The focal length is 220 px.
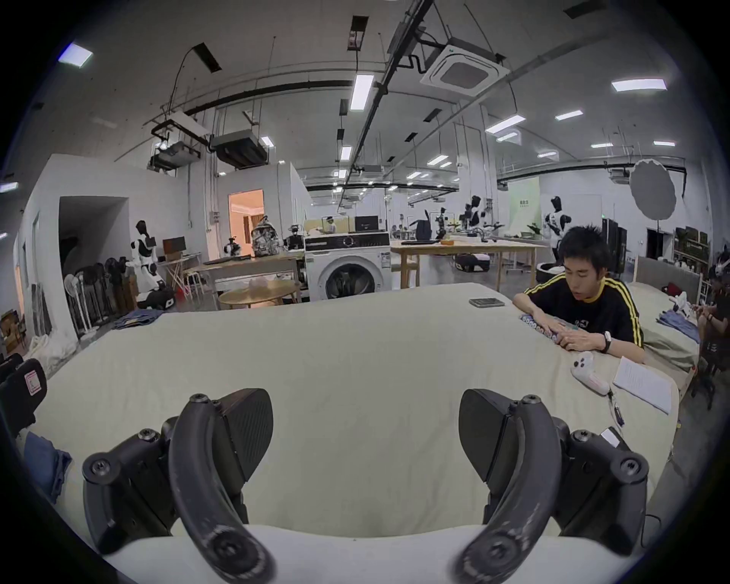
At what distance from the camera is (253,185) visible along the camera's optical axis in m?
5.365

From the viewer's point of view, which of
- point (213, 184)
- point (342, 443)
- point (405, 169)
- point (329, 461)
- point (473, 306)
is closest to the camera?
point (329, 461)

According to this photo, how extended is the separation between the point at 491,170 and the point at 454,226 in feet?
7.516

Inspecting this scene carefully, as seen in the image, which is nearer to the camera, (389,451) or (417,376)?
(389,451)

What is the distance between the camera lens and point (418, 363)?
48.3 centimetres

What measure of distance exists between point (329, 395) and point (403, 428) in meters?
0.162

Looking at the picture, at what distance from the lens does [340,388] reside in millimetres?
419

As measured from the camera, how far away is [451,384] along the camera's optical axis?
15.76 inches

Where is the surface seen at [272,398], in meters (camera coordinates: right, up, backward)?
(-0.190, -0.217, -0.382)

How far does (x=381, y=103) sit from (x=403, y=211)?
4175 millimetres

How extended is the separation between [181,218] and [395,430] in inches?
271.28

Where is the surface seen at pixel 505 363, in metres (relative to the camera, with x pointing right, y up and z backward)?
(0.339, -0.172, -0.433)

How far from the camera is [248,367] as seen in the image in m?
0.480

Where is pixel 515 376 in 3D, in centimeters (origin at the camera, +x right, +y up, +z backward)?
(33.3, -18.8, -38.0)

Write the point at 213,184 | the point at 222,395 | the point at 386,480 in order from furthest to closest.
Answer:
the point at 213,184 > the point at 222,395 > the point at 386,480

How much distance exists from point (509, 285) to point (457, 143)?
537.8cm

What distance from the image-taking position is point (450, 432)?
288 millimetres

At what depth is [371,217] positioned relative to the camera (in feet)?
26.349

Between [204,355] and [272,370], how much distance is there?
0.260 metres

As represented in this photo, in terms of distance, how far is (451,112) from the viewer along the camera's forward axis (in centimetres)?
542.9

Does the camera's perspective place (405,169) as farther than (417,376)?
Yes

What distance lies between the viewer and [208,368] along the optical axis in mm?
459
